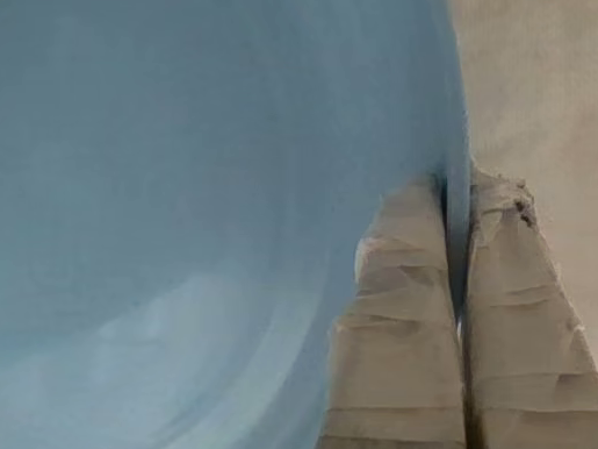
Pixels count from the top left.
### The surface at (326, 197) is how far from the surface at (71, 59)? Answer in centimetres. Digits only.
7.0

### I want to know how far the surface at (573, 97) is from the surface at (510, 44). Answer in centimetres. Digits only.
1.5

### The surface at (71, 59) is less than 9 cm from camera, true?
Nope.

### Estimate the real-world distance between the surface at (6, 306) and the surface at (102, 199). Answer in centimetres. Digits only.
4.1

